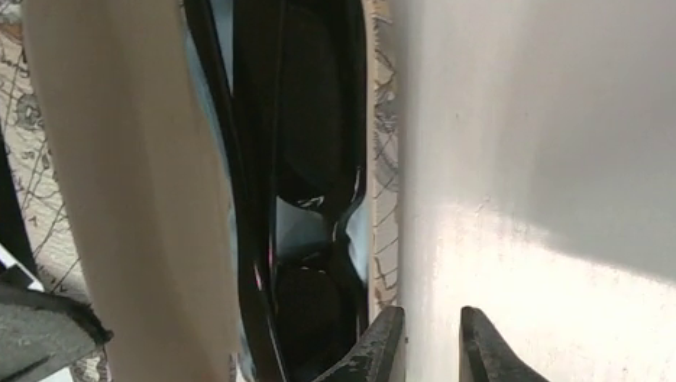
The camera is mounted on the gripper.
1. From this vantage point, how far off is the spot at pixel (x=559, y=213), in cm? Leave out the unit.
15.1
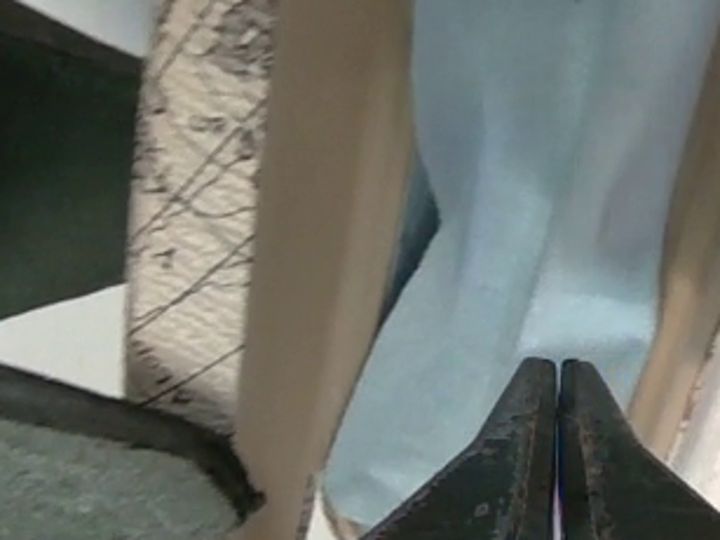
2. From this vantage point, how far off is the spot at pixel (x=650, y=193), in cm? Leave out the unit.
14.3
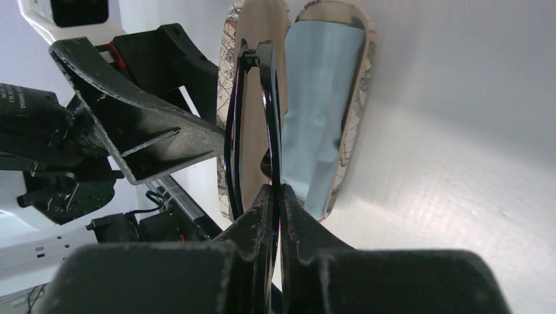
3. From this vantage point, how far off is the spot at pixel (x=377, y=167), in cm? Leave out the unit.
19.3
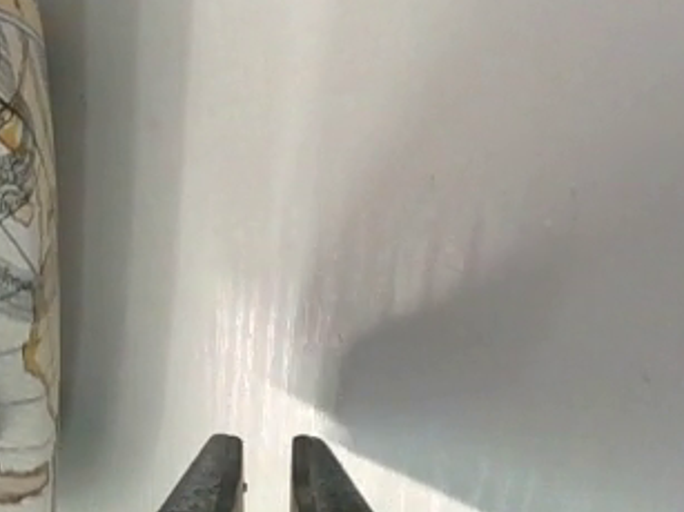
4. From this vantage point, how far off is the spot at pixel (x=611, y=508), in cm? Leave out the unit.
12.8
